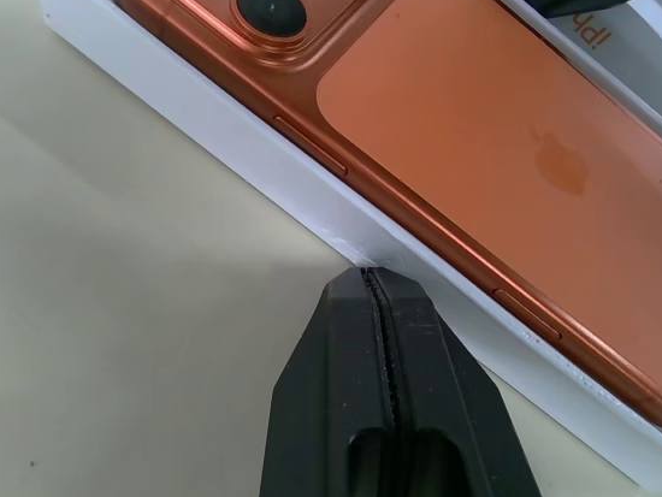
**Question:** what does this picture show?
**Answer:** A wrist-camera view of a closed black gripper next to a white box with an orange iPhone on its face.

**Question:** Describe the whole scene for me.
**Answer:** A black two-jaw gripper points up from the bottom of the frame, with its tip at the edge of a white box lying diagonally on a pale surface. The box has an orange phone on it, or a picture of one, showing a camera lens and an Apple logo. Another pale item with orange lettering and something black sit in the top right corner.

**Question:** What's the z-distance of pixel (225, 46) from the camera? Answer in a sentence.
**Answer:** The distance between the lens and pixel (225, 46) is 3.2 inches.

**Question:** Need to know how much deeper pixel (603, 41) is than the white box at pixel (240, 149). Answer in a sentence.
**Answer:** The depth gap between the white box at pixel (240, 149) and the farther pixel (603, 41) is 2.2 inches.

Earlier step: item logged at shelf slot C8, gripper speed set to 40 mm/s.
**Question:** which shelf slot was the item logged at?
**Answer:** Slot C8

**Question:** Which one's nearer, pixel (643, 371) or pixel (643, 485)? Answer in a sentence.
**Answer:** Between pixel (643, 485) and pixel (643, 371), the nearer to the camera turns out to be pixel (643, 371).

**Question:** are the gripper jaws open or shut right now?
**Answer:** The jaws are shut.

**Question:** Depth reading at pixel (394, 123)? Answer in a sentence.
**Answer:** From the look of it, pixel (394, 123) is 3.5 inches from the camera.

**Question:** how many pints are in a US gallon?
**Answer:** There are 8 US pints in a US gallon.

